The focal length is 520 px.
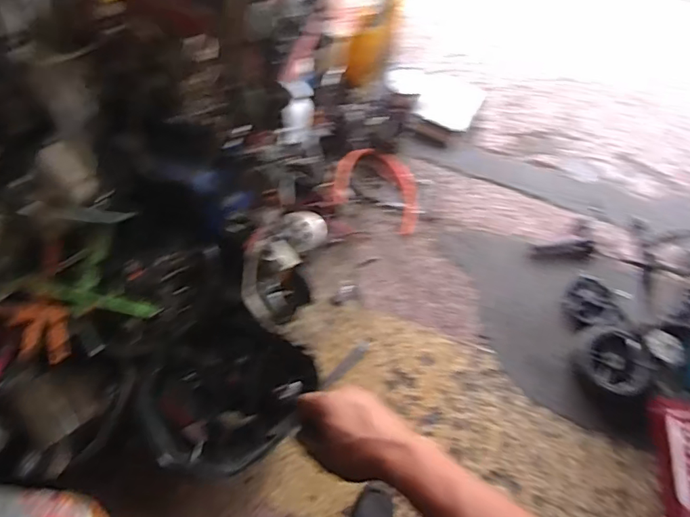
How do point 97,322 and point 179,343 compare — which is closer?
point 97,322

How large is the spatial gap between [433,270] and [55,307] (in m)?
0.988

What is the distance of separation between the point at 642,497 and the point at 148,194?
4.509ft

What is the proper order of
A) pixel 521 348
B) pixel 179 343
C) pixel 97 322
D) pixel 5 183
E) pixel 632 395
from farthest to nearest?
1. pixel 521 348
2. pixel 632 395
3. pixel 179 343
4. pixel 97 322
5. pixel 5 183

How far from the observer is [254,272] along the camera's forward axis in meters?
1.266

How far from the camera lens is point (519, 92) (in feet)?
5.731

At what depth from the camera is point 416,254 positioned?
1.554 m

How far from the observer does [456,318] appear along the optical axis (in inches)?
58.53

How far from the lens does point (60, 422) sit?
112.1 centimetres

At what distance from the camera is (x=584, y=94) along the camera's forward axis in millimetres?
1689

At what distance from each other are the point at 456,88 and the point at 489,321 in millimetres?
726

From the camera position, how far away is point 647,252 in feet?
4.867

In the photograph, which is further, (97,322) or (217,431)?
(217,431)

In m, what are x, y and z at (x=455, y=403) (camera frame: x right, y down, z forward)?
(0.279, 0.371, 1.406)

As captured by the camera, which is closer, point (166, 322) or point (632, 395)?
point (166, 322)

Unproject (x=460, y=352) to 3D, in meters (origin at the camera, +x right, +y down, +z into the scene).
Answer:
(0.301, 0.245, 1.442)

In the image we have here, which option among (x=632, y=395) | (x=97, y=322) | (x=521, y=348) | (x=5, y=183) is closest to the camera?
(x=5, y=183)

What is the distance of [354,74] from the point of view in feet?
5.433

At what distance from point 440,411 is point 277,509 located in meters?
0.472

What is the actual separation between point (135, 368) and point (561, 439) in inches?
41.81

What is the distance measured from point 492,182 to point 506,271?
0.919 feet

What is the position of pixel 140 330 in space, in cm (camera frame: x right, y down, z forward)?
(-45.8, 15.9, 114.4)

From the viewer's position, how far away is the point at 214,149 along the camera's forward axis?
3.782 ft
